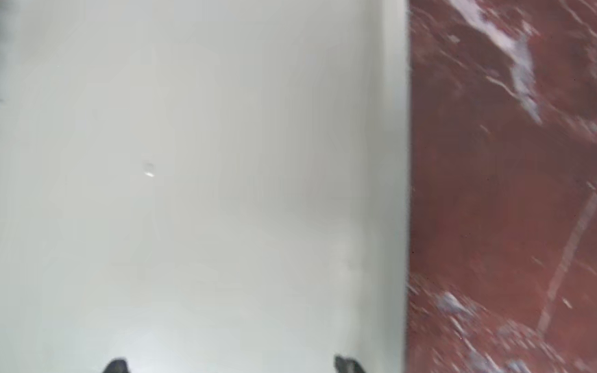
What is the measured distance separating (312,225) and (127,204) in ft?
0.34

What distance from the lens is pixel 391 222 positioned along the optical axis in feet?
0.55

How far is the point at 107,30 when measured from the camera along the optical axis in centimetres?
25.9

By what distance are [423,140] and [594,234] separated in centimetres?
7.5

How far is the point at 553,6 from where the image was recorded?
225 millimetres

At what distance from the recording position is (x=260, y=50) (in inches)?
9.50

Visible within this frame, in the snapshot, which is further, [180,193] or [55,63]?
[55,63]

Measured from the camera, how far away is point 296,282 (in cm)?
23.0

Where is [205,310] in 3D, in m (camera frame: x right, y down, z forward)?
(-0.048, 0.057, 0.237)

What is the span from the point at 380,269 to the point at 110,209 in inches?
6.15

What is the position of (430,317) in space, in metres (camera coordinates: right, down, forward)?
(0.056, 0.052, 0.224)

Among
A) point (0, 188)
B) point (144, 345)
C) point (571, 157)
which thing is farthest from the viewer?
point (0, 188)

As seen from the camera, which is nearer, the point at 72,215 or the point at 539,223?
the point at 539,223

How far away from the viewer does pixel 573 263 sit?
21.7 cm

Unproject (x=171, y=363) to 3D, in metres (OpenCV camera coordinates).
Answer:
(-0.065, 0.081, 0.238)

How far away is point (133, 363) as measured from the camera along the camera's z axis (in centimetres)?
24.1

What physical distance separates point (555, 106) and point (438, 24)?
0.201 feet

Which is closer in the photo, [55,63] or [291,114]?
[291,114]

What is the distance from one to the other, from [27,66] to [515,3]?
0.910 feet

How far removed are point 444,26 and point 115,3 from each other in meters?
0.19

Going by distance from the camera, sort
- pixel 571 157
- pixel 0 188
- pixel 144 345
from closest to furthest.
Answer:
pixel 571 157
pixel 144 345
pixel 0 188

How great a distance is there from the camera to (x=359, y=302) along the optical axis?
222mm

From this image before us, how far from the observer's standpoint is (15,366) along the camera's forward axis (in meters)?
0.25
